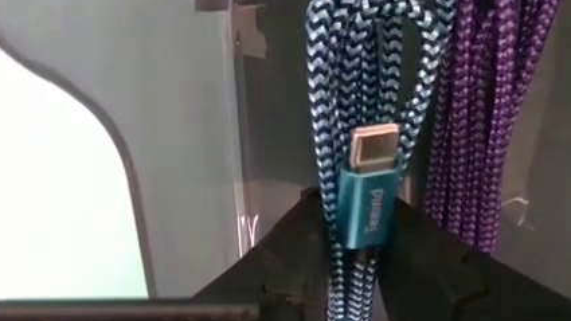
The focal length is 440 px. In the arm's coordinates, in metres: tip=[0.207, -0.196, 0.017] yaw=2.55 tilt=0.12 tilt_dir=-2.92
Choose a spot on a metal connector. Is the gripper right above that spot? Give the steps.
Metal connector: pixel (371, 149)
Spot straight below the gripper: (352, 208)
Offset right in the image: about -0.001 m
Offset up in the image: about 0.022 m
Image right, in the arm's axes = (cos(yaw), sin(yaw)) = (cos(2.55), sin(2.55)) = (-0.830, 0.558)
Image up, in the arm's axes = (-sin(yaw), cos(yaw)) = (-0.558, -0.830)
Move = offset right * image right + offset up * image up = -0.001 * (-0.830, 0.558) + 0.022 * (-0.558, -0.830) = (-0.011, -0.019) m
Target = tip + move = (0.207, -0.196) + (-0.011, -0.019) = (0.196, -0.215) m
Distance to move = sqrt((-0.011)^2 + (-0.019)^2) = 0.022 m
Lined up (within 0.02 m)? 0.022 >= 0.02, so no
